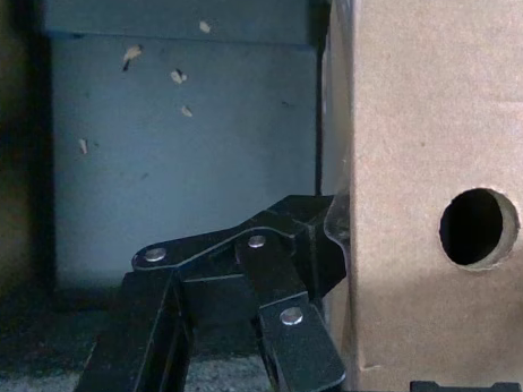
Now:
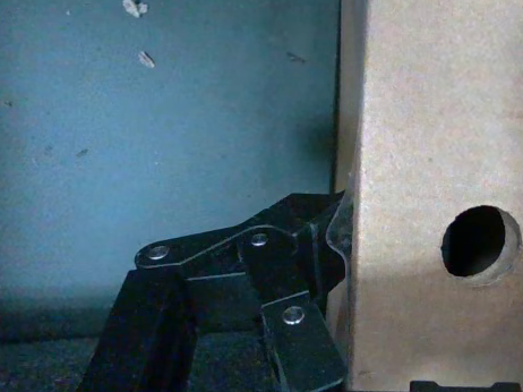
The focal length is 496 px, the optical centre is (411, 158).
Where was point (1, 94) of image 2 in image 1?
[92, 139]
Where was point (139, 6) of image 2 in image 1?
[181, 76]
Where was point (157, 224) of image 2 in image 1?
[195, 225]
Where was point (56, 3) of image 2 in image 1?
[127, 77]
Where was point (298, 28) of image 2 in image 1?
[288, 85]
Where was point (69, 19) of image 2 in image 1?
[136, 88]
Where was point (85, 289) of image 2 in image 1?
hidden
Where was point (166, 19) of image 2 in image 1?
[199, 84]
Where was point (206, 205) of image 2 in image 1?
[228, 210]
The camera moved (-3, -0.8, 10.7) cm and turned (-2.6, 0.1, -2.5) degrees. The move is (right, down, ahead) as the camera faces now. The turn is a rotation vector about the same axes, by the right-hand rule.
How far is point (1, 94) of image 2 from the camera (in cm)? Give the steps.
Match in image 1: (92, 139)
Lens distortion: too large to triangulate
Estimated depth ≈ 21.4 cm
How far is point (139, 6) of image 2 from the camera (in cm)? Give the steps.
Match in image 1: (181, 76)
Lens distortion: small
Without the rotation = (181, 76) rotated by (2.6, -0.1, 2.5) degrees = (182, 43)
Disparity in x = 182 − 139 = 43 px
Pixels from centre = 182 − 411 = -229 px
Depth = (focal length × move right − pixels from centre × move ahead) ÷ disparity = (496 × (-3) − (-229) × 10.7) ÷ 43 = (-1488 − (-2450.3)) ÷ 43 = 962.3 ÷ 43 = 22.4 cm
